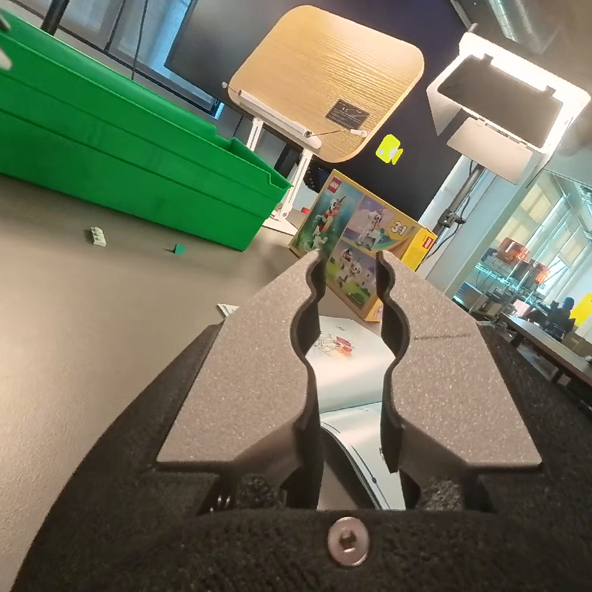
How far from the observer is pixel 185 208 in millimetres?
407

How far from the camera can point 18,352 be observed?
0.639 ft

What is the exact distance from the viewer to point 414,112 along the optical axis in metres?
1.893

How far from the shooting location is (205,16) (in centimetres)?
131.5

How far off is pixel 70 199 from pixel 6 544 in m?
0.304

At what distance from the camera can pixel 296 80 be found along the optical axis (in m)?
0.658

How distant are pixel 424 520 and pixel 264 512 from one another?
23 millimetres

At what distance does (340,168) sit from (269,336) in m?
1.973

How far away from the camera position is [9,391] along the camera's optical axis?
176mm

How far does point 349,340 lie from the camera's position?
358 millimetres

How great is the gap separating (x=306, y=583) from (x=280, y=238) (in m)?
0.593

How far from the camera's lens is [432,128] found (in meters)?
2.011

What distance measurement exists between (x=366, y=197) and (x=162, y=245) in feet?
0.880

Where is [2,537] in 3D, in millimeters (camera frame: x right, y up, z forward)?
(-88, -74, 132)

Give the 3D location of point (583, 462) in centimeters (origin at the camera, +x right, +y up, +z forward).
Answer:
(5.0, -2.8, 5.7)

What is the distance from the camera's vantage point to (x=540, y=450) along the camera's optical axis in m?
0.060

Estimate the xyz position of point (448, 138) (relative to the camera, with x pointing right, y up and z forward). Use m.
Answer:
(0.355, 0.363, 0.782)
